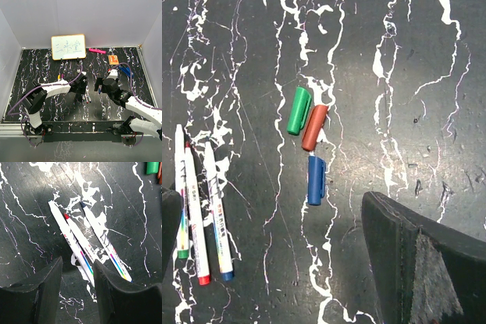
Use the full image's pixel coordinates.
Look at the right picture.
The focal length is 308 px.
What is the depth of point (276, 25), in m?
0.302
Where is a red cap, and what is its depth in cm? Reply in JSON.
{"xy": [313, 126], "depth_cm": 26.9}
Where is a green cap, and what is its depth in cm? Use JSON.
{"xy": [299, 110], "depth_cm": 27.5}
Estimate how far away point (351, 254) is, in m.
0.258
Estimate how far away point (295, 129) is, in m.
0.274
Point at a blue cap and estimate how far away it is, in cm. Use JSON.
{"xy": [316, 179], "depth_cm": 26.3}
